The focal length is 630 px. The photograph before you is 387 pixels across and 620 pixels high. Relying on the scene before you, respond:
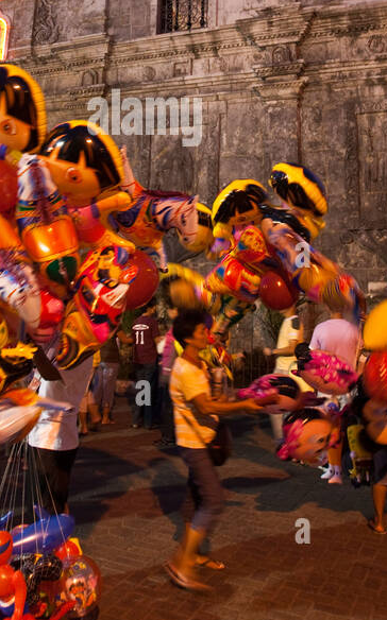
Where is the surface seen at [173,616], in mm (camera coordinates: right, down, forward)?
(-137, 1723, 4213)

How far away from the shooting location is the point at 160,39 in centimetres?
1248

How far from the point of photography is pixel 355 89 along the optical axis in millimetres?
11112

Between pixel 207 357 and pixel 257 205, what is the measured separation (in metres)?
1.42

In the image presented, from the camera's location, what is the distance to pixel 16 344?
325 centimetres

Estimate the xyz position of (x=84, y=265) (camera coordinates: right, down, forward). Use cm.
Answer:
(-65, -28, 375)

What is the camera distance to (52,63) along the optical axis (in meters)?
13.6

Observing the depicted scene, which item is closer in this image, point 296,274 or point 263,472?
point 296,274

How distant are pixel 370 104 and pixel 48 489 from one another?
9.28 meters

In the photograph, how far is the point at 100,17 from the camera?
1314cm

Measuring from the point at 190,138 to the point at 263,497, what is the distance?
7.83 meters

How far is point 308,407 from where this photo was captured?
15.5ft

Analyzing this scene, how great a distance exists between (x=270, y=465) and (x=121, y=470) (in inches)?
69.5

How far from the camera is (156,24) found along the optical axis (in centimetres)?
1276

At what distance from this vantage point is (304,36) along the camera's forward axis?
1135cm

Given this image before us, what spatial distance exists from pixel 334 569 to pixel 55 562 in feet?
7.08

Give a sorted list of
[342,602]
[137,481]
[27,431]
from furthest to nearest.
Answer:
[137,481] > [342,602] > [27,431]

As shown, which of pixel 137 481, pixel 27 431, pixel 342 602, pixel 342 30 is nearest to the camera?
pixel 27 431

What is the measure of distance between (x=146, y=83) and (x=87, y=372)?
9.83 meters

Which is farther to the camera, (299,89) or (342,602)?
(299,89)

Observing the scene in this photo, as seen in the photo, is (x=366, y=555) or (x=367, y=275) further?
(x=367, y=275)

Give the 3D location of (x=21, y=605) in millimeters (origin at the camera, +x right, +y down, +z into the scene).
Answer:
(-881, 1436, 3550)

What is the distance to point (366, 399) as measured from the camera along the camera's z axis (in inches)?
207
